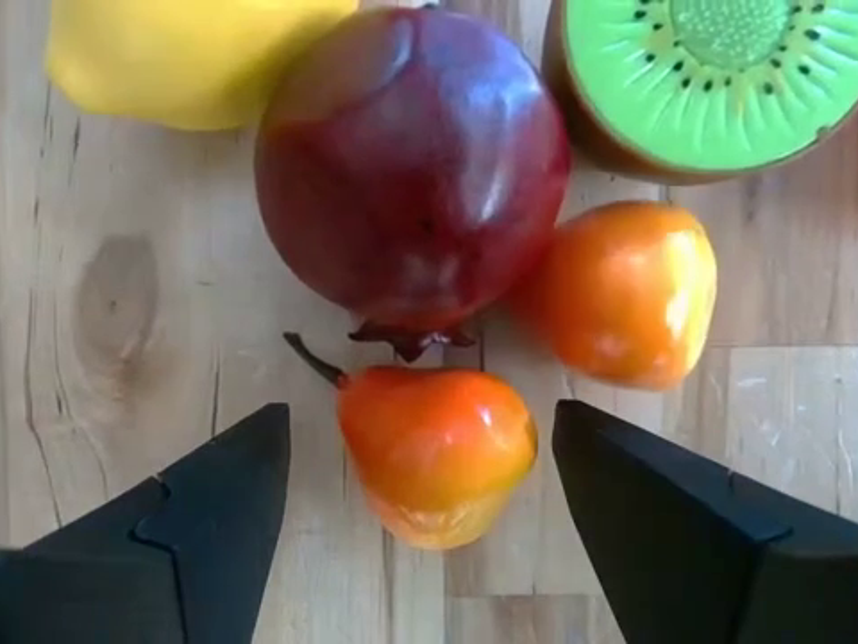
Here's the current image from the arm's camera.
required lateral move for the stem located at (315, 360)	left
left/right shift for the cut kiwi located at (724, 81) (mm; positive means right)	40
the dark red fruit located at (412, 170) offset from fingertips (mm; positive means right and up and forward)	-6, 48, -20
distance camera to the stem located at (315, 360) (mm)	116
